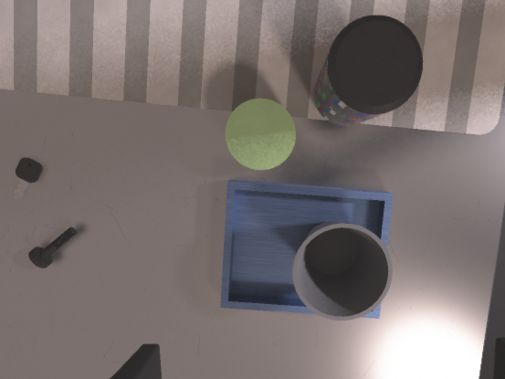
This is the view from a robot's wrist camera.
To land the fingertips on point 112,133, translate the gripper sixteen centimetres left, eight centimetres up and twenty-five centimetres forward.
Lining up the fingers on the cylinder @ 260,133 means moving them four centimetres left and eight centimetres up.
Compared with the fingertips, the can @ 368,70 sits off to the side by three centimetres right.
